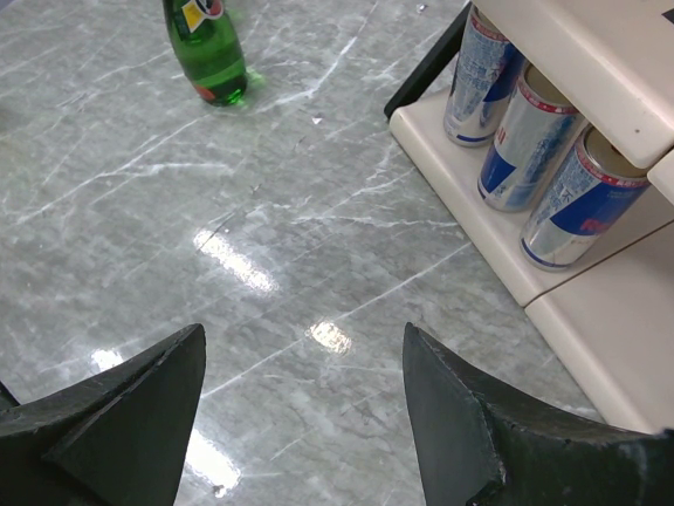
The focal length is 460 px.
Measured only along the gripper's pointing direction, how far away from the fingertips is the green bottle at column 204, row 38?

38.6 cm

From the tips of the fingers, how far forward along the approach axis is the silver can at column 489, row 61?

27.1 cm

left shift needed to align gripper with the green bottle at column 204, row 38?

yes

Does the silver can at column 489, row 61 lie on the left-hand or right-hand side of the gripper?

right

